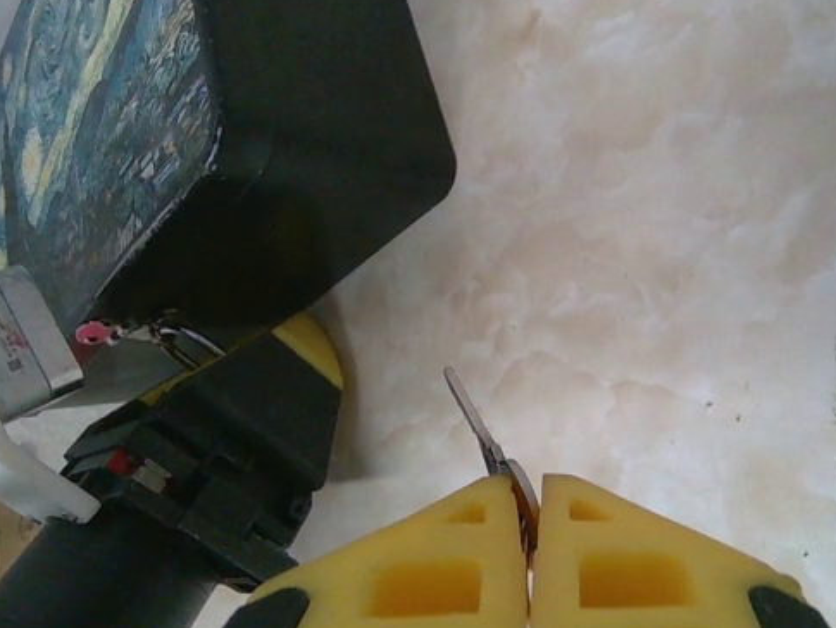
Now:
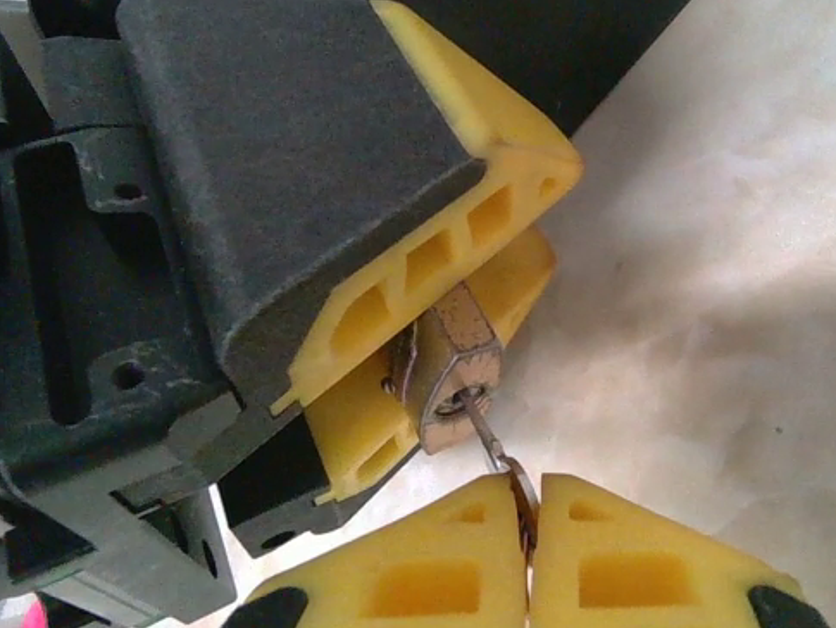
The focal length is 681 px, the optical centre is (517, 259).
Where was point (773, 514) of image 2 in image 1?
[519, 368]
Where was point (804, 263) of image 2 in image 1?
[512, 241]
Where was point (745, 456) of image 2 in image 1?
[504, 344]
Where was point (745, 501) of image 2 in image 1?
[507, 366]
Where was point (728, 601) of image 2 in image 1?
on the gripper
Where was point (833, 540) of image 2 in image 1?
[543, 372]
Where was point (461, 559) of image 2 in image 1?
on the gripper
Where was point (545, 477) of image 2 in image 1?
on the gripper
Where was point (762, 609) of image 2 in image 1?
on the gripper
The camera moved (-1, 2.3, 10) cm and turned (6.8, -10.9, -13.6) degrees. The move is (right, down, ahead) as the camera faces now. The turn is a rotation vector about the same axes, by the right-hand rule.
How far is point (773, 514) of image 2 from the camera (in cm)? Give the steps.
Match in image 1: (519, 368)
Lens distortion: small
With the camera's turn undone = (519, 368) rotated by (-6.8, 10.9, 13.6) degrees = (614, 468)
Disparity in x = 614 - 773 = -159 px
Pixels from centre = 614 - 517 = 97 px
Depth = (focal length × move right - pixels from centre × move ahead) / disparity = (681 × (-1) - 97 × 10) / (-159) = (-681 - 970) / (-159) = -1651 / (-159) = 10.4 cm
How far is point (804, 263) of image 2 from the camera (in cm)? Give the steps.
Match in image 1: (512, 241)
Lens distortion: small
With the camera's turn undone = (512, 241) rotated by (-6.8, 10.9, 13.6) degrees = (637, 337)
Disparity in x = 637 - 804 = -167 px
Pixels from centre = 637 - 517 = 120 px
Depth = (focal length × move right - pixels from centre × move ahead) / disparity = (681 × (-1) - 120 × 10) / (-167) = (-681 - 1200) / (-167) = -1881 / (-167) = 11.3 cm
